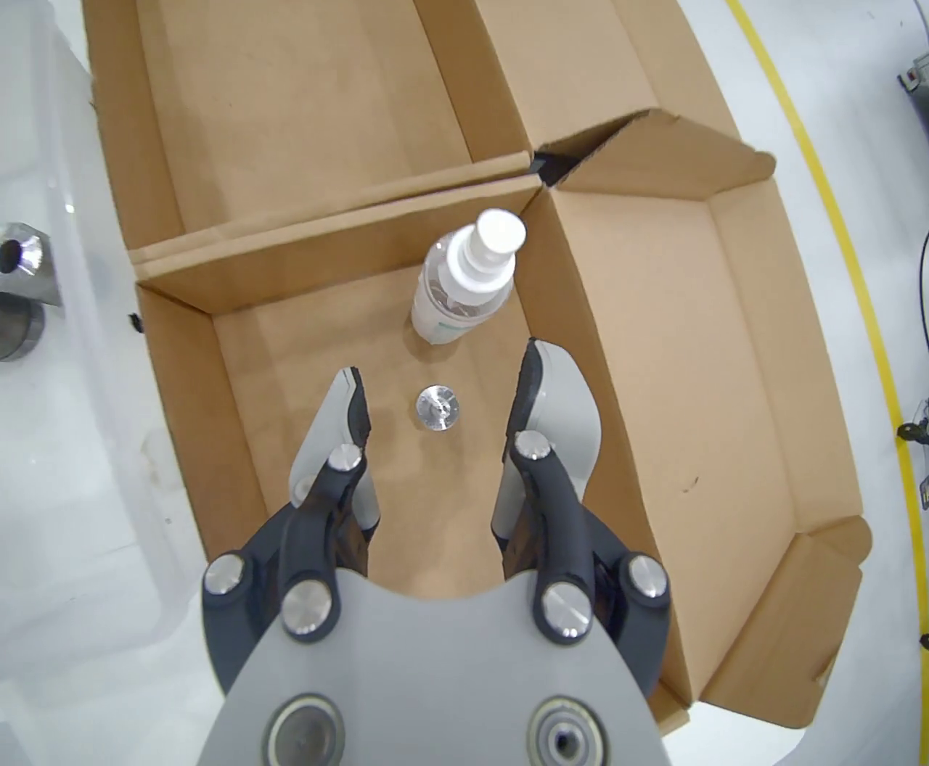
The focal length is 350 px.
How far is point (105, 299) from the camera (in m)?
0.211
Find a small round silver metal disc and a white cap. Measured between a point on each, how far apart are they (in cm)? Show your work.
Small round silver metal disc: at (439, 408), depth ≈ 22.5 cm
White cap: at (466, 281), depth ≈ 12.7 cm
Offset across the image ≈ 5.9 cm
Depth offset = 22.5 − 12.7 = 9.8 cm
Distance = √(offset across the image² + depth offset²) = √(5.9² + 9.8²) = 11.4 cm
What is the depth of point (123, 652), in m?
0.198
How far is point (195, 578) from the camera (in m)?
0.211
